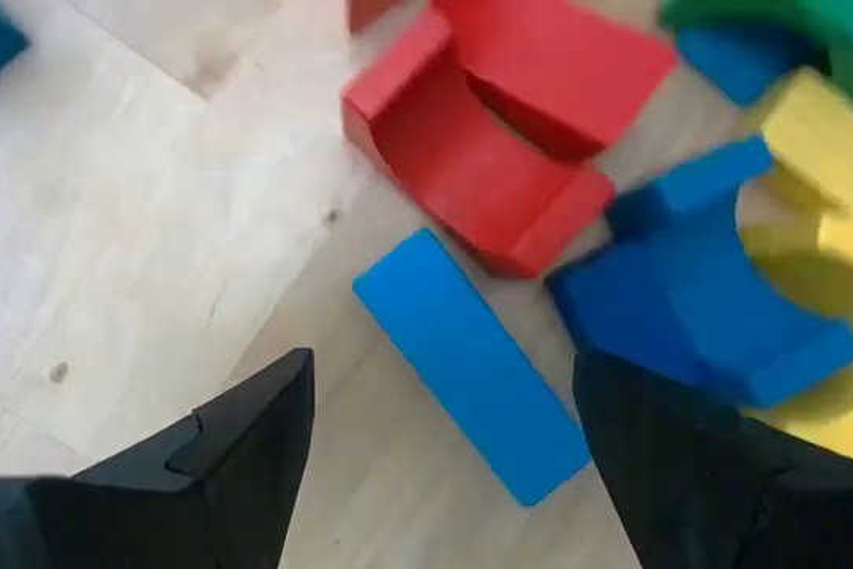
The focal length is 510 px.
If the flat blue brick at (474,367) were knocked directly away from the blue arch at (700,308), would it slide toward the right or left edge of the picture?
left
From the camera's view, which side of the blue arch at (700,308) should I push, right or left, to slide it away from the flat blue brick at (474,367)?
left
